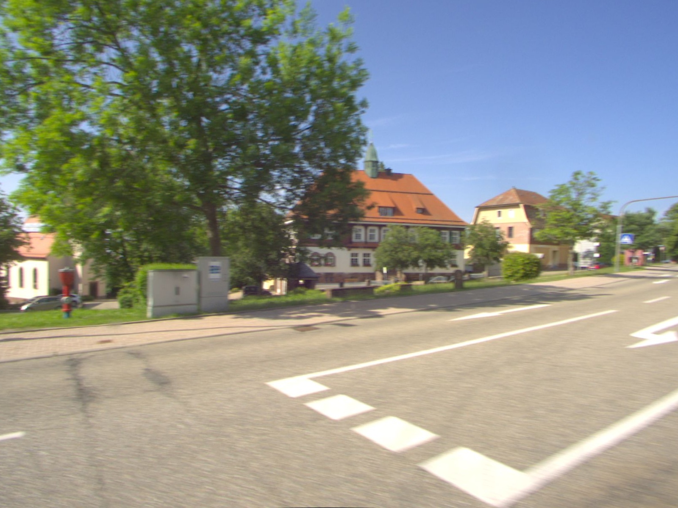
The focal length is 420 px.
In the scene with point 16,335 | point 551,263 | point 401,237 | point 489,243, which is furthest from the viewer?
point 551,263

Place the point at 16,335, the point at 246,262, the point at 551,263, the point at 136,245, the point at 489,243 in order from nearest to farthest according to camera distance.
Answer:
1. the point at 16,335
2. the point at 136,245
3. the point at 246,262
4. the point at 489,243
5. the point at 551,263

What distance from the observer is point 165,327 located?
27.8ft

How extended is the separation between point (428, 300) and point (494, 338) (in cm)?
612

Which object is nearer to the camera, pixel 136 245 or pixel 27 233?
pixel 136 245

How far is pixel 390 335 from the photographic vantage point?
7.90m

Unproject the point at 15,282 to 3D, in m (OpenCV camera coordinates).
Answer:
(-61.52, 5.32, 77.10)

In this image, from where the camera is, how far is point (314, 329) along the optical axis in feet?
29.1

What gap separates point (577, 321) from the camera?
9.38 meters

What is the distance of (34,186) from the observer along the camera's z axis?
10.3 meters

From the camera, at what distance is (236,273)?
43.3m

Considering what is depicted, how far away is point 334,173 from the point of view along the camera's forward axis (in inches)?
495

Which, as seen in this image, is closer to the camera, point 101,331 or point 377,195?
point 101,331

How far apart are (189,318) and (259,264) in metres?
36.1

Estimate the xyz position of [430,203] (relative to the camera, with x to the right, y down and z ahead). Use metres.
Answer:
(14.71, -7.80, 67.91)

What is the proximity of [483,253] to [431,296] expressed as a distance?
47018 mm

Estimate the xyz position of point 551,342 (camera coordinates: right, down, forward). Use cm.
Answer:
(361, 145, 720)

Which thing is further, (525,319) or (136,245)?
(136,245)

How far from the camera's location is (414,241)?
6437 cm

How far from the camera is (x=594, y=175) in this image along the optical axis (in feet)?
86.8

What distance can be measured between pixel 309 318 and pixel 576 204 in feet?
78.7

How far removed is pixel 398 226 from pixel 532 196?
1420 inches

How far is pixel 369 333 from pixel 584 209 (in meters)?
24.5
